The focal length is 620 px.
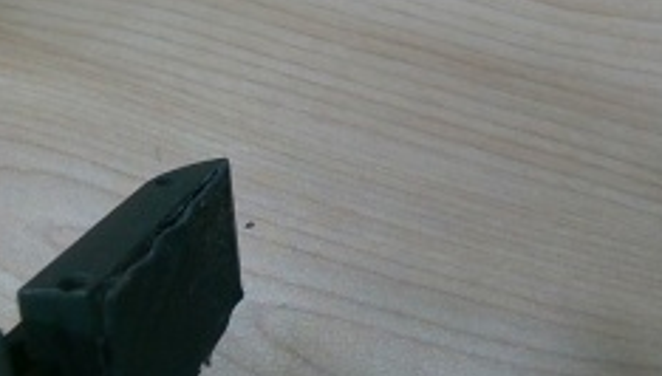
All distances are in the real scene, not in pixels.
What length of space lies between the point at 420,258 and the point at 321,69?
0.06 meters

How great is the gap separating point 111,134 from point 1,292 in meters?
0.04

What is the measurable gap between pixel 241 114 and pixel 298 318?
0.05m

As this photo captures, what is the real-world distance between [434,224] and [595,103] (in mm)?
53

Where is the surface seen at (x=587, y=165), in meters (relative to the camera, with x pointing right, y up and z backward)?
(0.059, 0.005, -0.136)

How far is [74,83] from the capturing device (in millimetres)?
163

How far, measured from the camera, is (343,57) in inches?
6.28

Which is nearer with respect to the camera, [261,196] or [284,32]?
[261,196]

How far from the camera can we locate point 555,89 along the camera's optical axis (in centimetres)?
14.7

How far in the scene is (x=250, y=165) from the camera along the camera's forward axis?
0.478 ft

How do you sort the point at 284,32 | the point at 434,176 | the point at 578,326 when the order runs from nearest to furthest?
the point at 578,326 < the point at 434,176 < the point at 284,32

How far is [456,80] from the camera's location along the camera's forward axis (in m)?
0.15

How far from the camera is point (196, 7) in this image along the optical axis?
6.85 inches

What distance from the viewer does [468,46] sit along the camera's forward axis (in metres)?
0.16

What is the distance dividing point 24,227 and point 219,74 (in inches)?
2.15

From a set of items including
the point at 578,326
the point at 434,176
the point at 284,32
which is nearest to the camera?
the point at 578,326

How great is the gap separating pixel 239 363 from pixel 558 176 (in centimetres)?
7.8

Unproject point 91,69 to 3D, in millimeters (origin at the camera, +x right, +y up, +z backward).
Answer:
(-59, 30, -166)

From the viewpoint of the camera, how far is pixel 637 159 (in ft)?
0.44

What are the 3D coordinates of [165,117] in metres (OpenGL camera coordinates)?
(-0.039, 0.017, -0.155)

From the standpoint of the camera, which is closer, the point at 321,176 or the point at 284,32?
the point at 321,176

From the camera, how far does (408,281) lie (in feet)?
0.42
